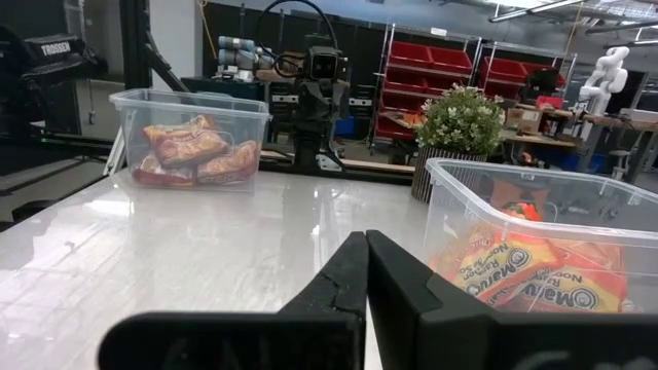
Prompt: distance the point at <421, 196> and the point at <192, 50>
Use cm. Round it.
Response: 379 cm

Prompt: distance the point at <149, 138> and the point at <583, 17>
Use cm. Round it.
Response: 571 cm

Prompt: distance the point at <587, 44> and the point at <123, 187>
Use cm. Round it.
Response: 574 cm

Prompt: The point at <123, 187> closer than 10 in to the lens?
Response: no

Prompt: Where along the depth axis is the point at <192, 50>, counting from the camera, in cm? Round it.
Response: 369 cm

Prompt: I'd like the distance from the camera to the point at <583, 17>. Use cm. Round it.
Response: 436 cm

